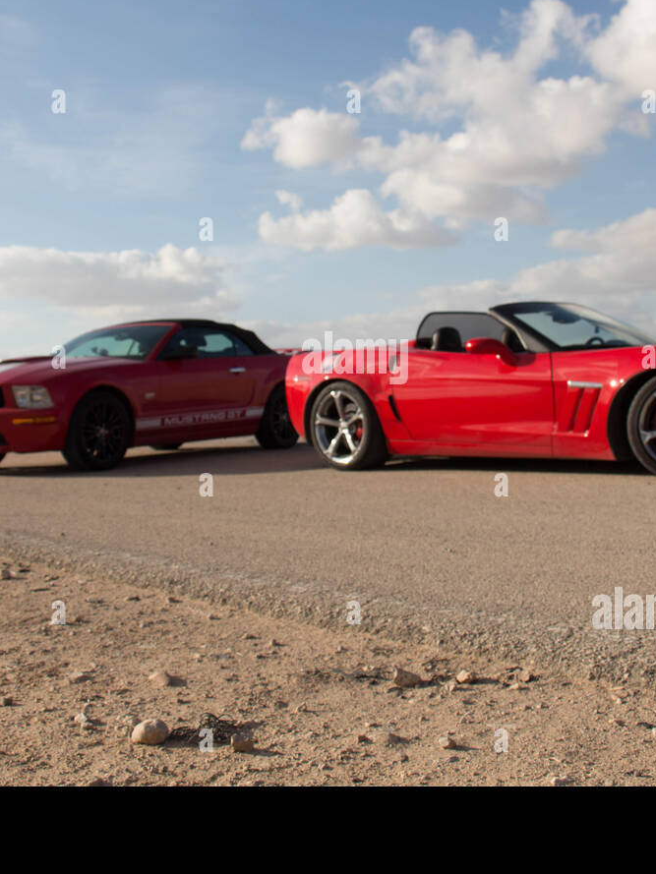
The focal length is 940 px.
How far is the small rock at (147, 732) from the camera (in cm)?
235.9
